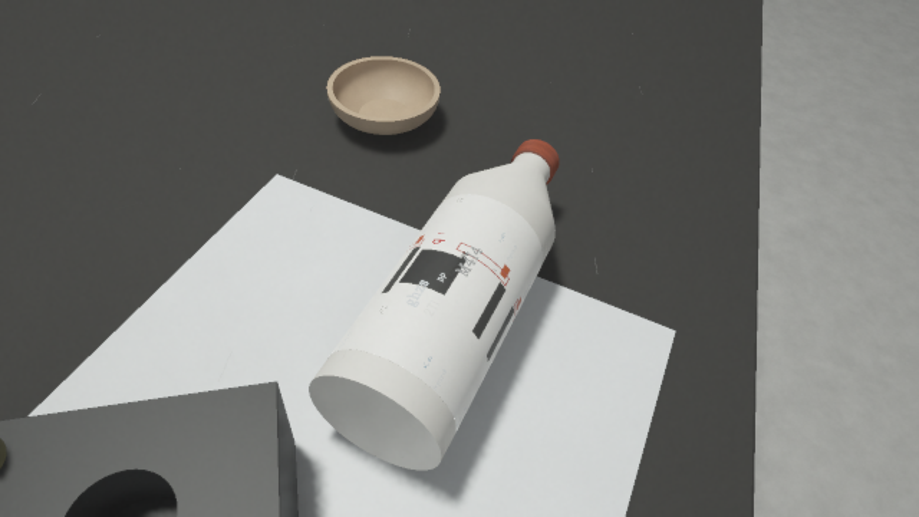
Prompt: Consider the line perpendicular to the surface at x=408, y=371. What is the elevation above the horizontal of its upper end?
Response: 74 degrees.

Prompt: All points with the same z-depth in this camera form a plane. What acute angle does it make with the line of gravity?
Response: 49 degrees.

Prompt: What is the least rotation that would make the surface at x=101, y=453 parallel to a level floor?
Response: 0 degrees.

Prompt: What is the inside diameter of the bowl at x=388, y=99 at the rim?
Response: 7.8 centimeters.

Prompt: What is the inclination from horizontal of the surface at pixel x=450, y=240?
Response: 13 degrees.

